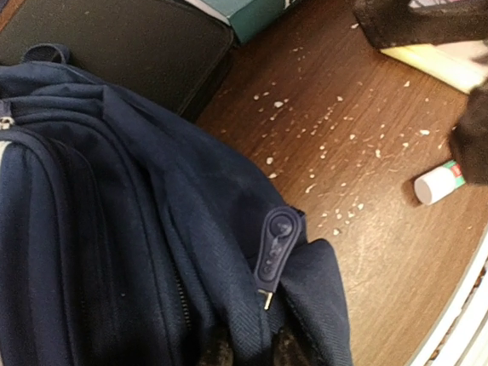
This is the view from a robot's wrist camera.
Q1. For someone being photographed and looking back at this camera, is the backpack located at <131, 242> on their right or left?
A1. right

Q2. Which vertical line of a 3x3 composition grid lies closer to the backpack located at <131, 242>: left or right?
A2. left

